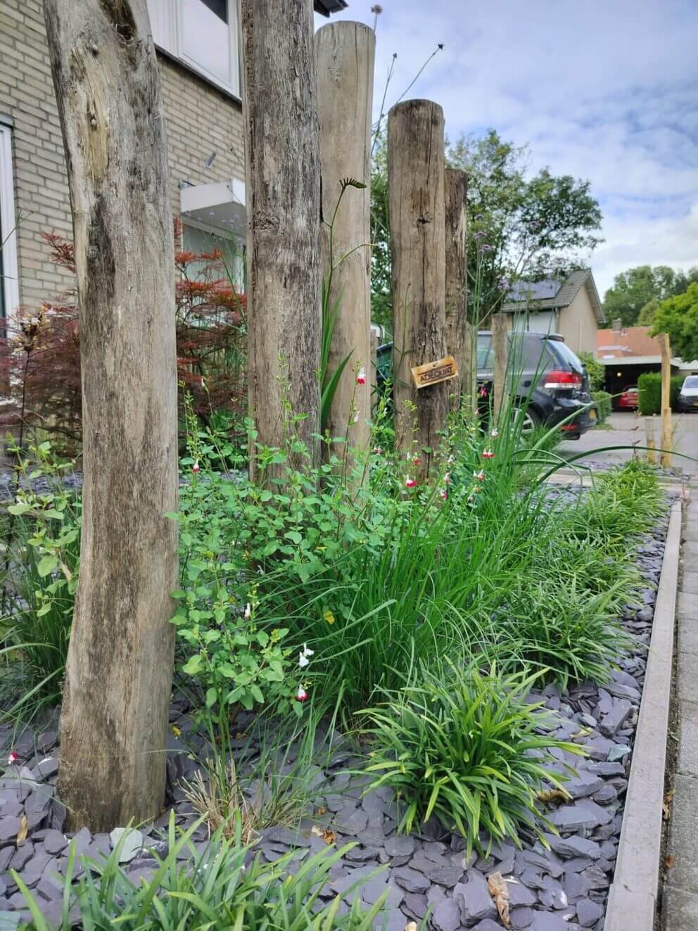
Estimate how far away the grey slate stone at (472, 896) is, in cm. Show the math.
Opposite edges: (470, 873), (486, 918)
Actual size ~ 10.2 cm
Apparent size = sqrt((486 - 470)**2 + (918 - 873)**2) = 48 px
Focal length ~ 620 px
Distance from the camera = focal length * actual size / apparent size = 620 * 10.2 / 48 = 131.8 cm
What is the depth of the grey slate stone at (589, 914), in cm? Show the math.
Opposite edges: (587, 897), (587, 927)
Actual size ~ 6.6 cm
Apparent size = 927 - 897 = 30 px
Distance from the camera = focal length * actual size / apparent size = 620 * 6.6 / 30 = 136.4 cm
